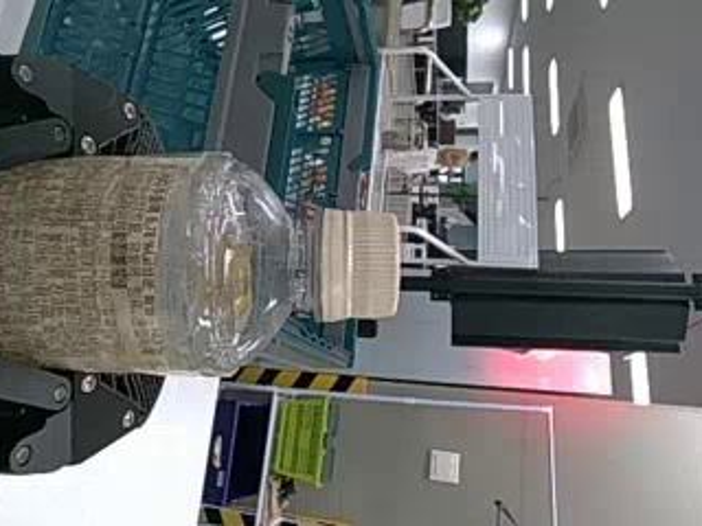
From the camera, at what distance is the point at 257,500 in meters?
2.005

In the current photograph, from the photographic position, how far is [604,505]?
75.75 inches

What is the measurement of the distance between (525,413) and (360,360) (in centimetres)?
77.1

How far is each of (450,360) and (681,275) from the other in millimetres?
1040

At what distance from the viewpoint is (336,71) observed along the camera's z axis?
2.230 ft

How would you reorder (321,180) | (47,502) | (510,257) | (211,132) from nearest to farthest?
(211,132) → (47,502) → (321,180) → (510,257)

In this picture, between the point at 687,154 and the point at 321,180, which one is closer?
the point at 321,180

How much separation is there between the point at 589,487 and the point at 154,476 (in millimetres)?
1933

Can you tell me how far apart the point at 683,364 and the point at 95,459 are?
11.438 feet

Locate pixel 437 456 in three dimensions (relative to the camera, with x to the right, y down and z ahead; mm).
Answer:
(379, 853, 2096)

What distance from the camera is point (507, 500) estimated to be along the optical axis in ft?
6.529

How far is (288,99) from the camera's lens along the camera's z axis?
1.066ft

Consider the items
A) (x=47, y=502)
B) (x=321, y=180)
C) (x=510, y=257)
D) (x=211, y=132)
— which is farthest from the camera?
(x=510, y=257)

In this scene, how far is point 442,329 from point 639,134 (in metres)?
3.101

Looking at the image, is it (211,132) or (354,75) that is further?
(354,75)

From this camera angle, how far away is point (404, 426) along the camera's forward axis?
2165 mm

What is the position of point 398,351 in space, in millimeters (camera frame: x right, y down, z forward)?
(225, 427, 2300)

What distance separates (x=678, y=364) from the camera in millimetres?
3073

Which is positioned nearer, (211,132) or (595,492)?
(211,132)

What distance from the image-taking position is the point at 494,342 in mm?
1595

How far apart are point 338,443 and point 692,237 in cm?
268.1

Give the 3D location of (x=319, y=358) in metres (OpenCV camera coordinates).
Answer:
(-0.030, 0.087, 0.437)

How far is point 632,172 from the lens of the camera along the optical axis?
415.9cm
